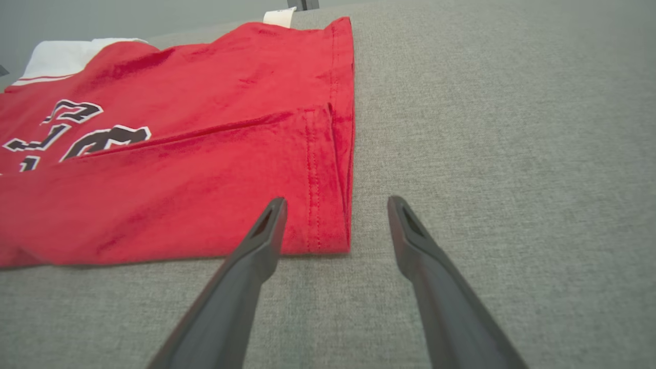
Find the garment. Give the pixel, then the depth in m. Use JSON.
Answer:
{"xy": [205, 154], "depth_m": 0.166}

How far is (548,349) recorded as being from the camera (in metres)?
0.095

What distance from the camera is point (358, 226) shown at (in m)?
0.130

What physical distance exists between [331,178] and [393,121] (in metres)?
0.063

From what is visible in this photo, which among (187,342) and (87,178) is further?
(87,178)

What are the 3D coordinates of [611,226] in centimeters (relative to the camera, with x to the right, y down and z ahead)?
(13.4, 2.1, 11.5)

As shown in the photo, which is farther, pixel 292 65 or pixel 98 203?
pixel 292 65

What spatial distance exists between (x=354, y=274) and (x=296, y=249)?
3.0 cm

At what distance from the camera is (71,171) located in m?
0.172

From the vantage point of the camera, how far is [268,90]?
0.654ft

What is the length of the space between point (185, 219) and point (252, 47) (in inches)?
6.80

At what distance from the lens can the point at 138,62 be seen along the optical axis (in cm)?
24.2

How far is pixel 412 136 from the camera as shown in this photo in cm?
15.8

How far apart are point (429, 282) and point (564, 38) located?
271 mm

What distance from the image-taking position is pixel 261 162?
6.12 inches

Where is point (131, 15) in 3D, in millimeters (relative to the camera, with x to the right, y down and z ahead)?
(-537, -458, 661)

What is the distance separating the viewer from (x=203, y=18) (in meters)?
0.672

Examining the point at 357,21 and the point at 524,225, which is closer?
the point at 524,225
